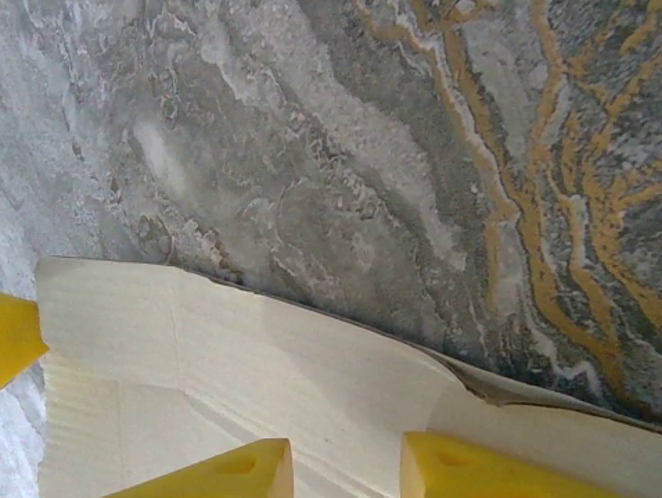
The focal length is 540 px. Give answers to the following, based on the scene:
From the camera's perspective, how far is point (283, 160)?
11.5cm

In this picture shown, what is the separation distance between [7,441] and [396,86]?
372 millimetres

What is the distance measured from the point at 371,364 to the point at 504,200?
40mm

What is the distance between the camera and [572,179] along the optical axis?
7.2 centimetres

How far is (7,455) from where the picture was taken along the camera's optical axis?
0.355 m

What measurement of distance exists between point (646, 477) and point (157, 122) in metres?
0.140

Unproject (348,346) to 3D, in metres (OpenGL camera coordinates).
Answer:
(0.003, -0.019, -0.105)

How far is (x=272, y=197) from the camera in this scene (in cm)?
11.9

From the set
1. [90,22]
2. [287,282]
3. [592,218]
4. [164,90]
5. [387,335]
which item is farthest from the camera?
[90,22]

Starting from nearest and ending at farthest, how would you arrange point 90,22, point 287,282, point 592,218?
point 592,218 < point 287,282 < point 90,22

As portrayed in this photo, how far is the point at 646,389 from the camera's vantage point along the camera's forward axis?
0.223 feet

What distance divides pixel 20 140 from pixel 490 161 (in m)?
0.240

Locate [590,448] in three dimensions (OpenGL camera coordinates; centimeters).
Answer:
(3.6, -2.7, -7.3)

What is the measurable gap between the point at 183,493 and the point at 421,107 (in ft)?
0.221

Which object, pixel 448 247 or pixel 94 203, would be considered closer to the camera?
pixel 448 247

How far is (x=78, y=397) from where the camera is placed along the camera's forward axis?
208mm

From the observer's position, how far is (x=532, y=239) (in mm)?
77

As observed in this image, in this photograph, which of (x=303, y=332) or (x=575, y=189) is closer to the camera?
(x=575, y=189)

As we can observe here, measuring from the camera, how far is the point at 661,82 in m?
0.063

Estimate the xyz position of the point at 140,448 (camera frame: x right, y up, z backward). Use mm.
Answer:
(-65, -68, -183)

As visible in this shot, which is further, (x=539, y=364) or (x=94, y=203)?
(x=94, y=203)

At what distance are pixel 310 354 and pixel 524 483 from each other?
53 millimetres

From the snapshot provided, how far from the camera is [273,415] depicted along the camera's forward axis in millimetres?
126
